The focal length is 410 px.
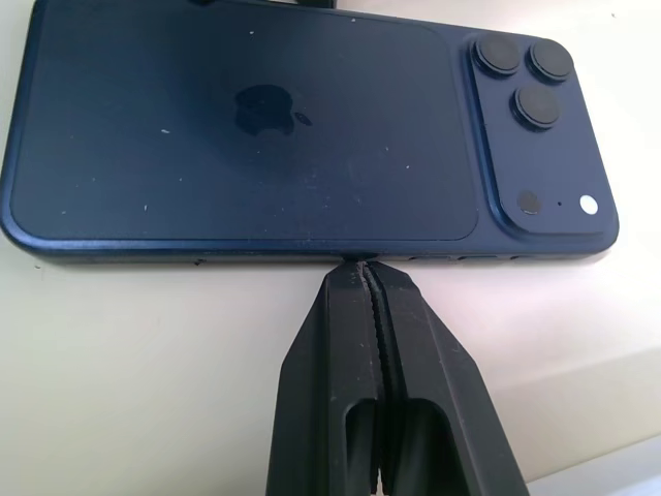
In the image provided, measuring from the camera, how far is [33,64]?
0.09m

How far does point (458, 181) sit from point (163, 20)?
8.3cm

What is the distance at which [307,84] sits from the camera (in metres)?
0.10

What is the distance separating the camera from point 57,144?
8.5 cm

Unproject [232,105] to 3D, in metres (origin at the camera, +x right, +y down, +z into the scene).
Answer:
(-0.022, -0.033, 0.095)

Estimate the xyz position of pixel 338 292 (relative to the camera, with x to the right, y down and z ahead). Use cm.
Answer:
(0.2, 0.8, 7.5)

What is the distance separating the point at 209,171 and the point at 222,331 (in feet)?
0.12

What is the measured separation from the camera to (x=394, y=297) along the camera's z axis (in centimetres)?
7.3

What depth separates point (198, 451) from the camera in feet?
0.28

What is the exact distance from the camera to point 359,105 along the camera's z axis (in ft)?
0.34

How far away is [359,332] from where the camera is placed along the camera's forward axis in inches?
2.63

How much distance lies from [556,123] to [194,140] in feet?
0.32

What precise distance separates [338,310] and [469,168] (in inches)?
2.28

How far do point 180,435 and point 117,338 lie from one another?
0.03 meters

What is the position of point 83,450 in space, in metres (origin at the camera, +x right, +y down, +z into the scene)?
(-0.050, 0.041, 0.082)

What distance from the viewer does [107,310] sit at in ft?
0.29

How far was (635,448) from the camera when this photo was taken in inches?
4.19

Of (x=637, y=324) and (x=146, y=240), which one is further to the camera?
(x=637, y=324)

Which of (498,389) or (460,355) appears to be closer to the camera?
(460,355)

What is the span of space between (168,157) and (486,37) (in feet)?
0.31
